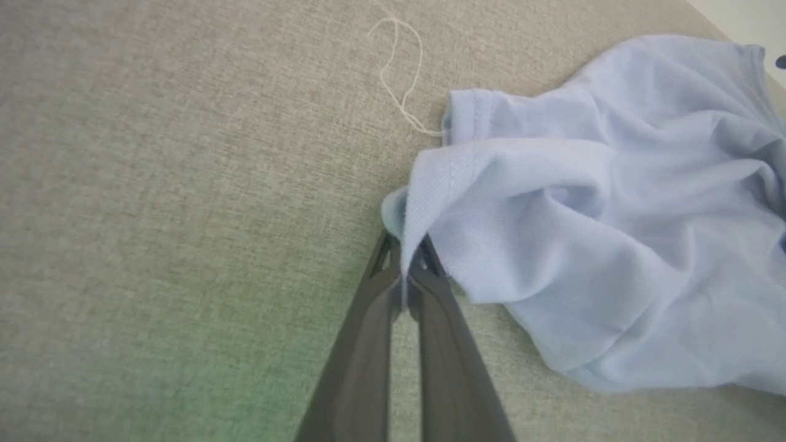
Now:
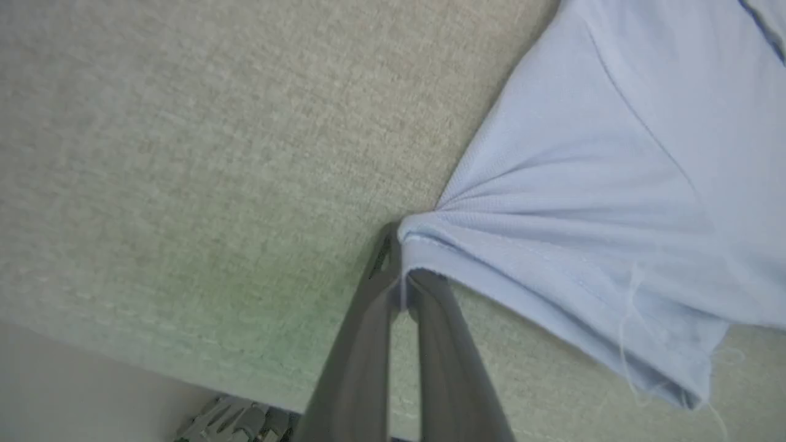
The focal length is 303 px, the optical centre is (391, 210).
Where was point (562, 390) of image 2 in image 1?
out of view
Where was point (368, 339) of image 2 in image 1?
on the gripper
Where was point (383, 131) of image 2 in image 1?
[230, 423]
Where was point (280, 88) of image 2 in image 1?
[108, 415]
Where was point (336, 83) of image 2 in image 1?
[168, 391]
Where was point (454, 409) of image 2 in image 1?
on the gripper
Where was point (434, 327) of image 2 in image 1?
on the gripper
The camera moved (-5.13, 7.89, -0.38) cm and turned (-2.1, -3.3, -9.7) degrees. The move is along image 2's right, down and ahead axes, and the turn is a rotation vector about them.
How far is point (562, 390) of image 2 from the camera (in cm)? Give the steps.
In image 1: out of view, so can't triangulate
Depth by eye: about 13.5 cm
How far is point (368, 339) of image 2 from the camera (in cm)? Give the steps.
In image 1: it moves with the camera, so can't triangulate
Depth by eye: about 6.7 cm
